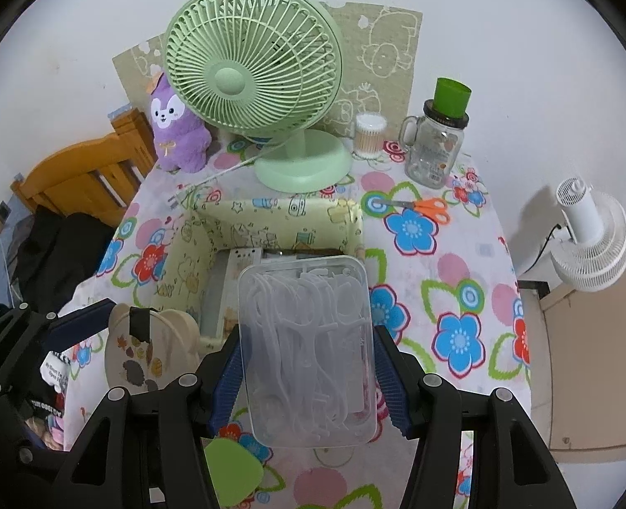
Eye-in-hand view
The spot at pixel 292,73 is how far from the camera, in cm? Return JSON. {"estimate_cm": 19.5}
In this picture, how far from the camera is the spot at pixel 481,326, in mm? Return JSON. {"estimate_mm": 270}
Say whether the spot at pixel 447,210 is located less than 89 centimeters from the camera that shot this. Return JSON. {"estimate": true}
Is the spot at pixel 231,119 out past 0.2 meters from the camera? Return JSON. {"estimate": true}
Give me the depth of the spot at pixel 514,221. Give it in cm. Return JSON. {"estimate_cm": 61.7}
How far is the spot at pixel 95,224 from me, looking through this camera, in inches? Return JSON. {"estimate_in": 26.8}
